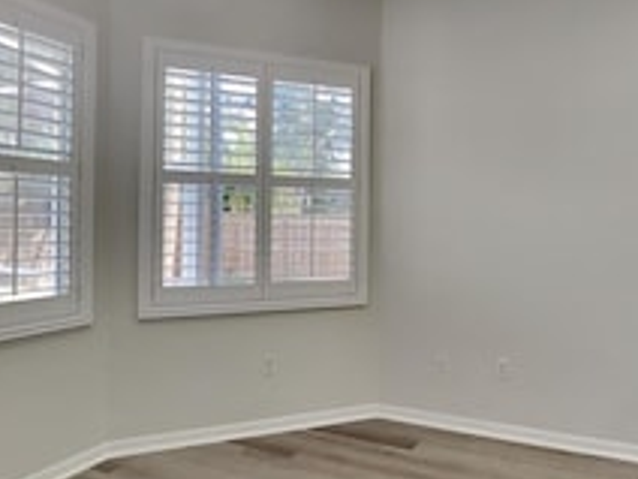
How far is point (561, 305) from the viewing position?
326 centimetres

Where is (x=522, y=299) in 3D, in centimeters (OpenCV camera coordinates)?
(121, 33, 339)

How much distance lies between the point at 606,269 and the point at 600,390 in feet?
2.13

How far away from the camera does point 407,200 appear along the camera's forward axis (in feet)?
12.4

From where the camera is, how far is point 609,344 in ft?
10.2

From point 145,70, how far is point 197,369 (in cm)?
163

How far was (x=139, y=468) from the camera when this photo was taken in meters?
3.23

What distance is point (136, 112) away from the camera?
336cm

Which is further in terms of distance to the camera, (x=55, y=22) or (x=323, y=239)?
(x=323, y=239)

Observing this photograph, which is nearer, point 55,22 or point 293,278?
point 55,22

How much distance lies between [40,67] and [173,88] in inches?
26.6

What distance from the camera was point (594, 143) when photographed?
311 centimetres

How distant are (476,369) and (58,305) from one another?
7.33 feet

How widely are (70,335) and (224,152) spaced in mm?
1217

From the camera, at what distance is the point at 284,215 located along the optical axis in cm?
371

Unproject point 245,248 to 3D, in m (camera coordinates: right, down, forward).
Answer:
(-0.36, 0.04, 3.63)

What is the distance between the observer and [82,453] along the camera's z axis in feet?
10.8

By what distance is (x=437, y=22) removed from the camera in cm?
363

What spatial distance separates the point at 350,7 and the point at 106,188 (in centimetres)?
179

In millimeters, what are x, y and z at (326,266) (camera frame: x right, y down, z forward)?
(105, 151, 3801)
